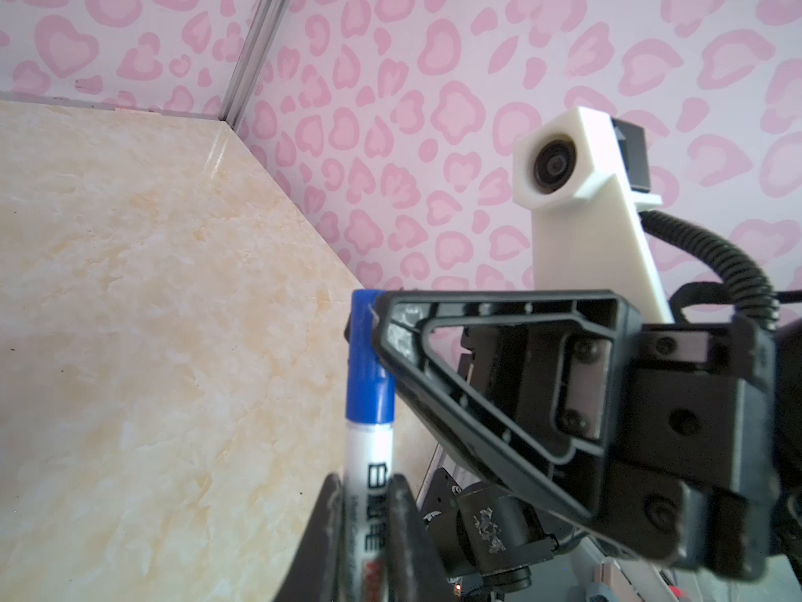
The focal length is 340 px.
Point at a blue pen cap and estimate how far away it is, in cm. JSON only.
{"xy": [366, 375], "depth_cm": 8.7}
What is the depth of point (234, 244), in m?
0.522
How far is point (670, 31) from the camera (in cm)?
42.1
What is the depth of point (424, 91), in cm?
56.7
